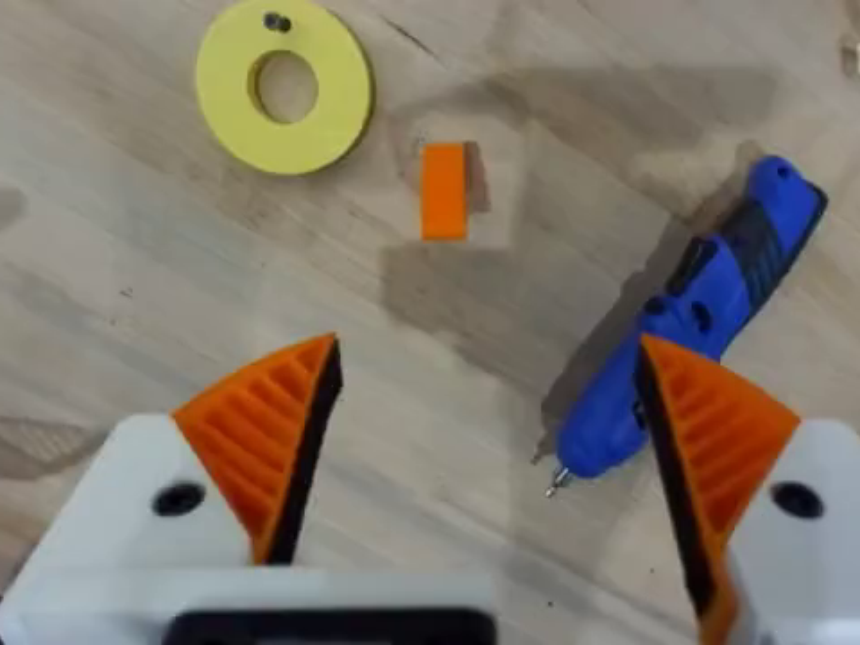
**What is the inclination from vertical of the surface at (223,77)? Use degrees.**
90

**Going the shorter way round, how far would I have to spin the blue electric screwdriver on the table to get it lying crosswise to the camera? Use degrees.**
56

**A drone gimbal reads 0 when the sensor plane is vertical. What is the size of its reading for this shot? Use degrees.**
72

